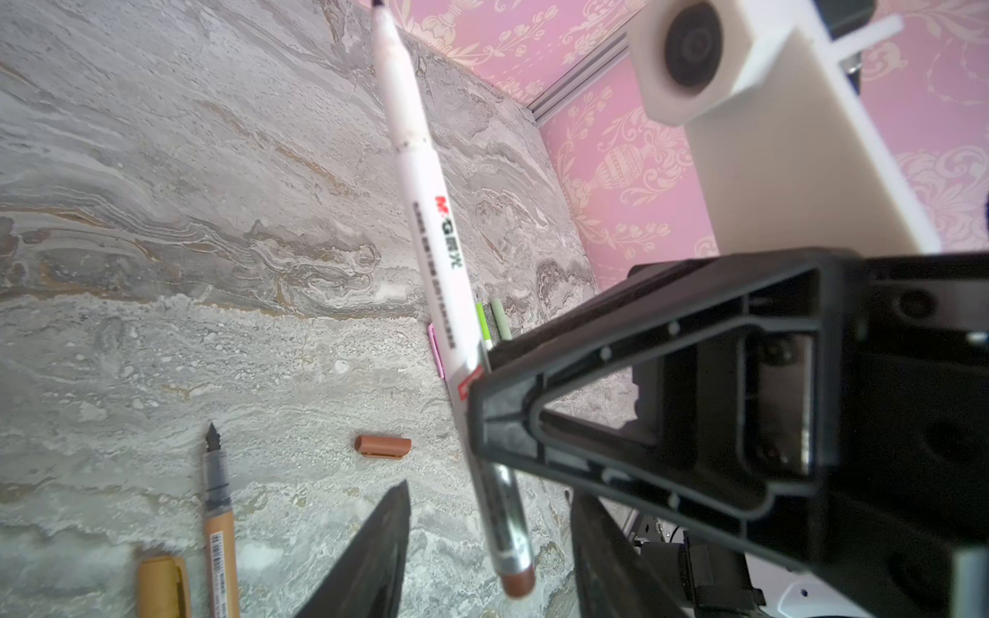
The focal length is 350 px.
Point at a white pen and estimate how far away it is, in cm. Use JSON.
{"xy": [420, 172], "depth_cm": 7.5}
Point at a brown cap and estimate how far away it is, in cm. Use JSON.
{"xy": [372, 445], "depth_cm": 25.3}
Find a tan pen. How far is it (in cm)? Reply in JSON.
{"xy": [224, 593], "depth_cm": 17.3}
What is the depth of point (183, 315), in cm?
20.4
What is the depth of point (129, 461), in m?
0.171
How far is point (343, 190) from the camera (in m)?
0.320
